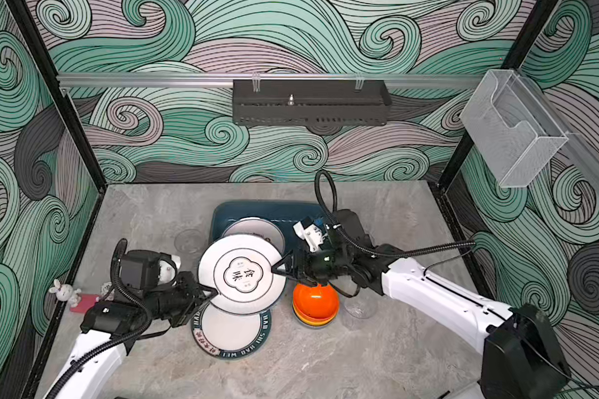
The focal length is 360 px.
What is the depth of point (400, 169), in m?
1.257
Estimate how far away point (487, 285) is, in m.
1.054
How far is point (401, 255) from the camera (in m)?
0.612
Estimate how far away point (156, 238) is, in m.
1.098
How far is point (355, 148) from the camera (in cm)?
119.5
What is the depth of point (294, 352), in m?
0.872
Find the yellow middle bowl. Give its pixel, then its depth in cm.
(311, 323), 86.2 cm
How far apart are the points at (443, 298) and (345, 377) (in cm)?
41.4
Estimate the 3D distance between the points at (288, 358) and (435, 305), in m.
0.444
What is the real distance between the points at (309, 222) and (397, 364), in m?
0.409
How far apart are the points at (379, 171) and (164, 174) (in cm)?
75.4
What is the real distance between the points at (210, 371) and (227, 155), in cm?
66.7
